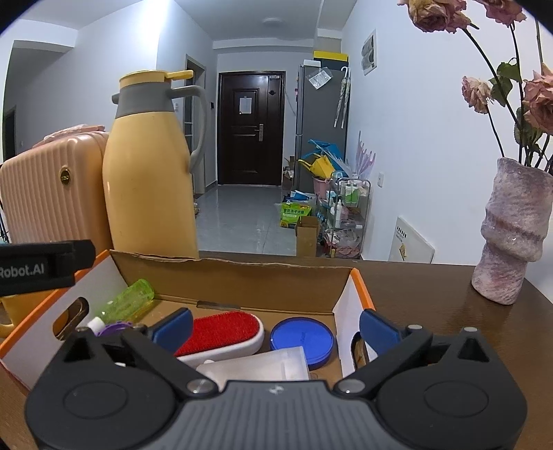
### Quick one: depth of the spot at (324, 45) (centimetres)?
260.7 cm.

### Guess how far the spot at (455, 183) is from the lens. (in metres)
0.771 m.

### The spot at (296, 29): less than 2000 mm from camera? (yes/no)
No.

